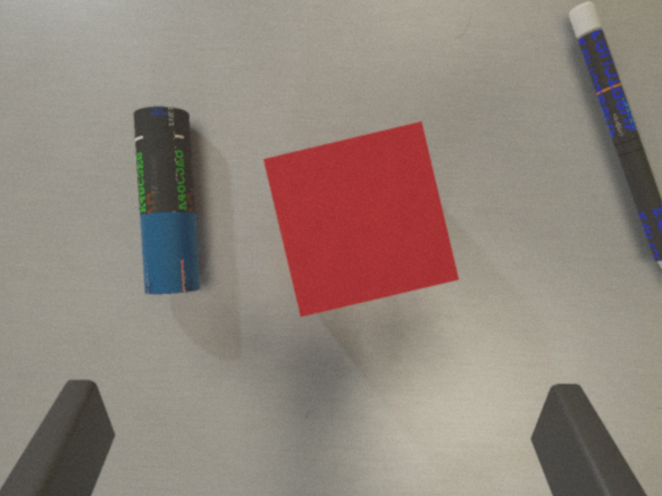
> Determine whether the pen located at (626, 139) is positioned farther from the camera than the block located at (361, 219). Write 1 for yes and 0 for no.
1
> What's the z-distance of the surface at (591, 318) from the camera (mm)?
209mm or so.
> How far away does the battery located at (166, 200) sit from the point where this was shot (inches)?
Roughly 7.4in from the viewpoint.
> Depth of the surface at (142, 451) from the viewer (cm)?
Roughly 20.7cm.
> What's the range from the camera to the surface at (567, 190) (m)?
0.210m.
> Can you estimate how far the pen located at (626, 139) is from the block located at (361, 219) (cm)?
About 11.9cm apart.
